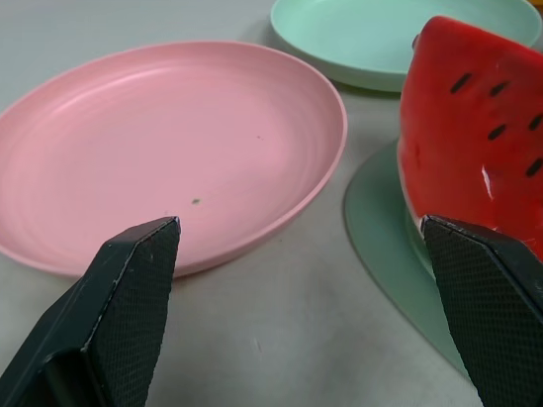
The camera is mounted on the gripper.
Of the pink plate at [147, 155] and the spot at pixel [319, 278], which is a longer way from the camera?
pink plate at [147, 155]
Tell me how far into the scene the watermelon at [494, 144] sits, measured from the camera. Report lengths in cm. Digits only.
12.7
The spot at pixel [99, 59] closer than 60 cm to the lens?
Yes.
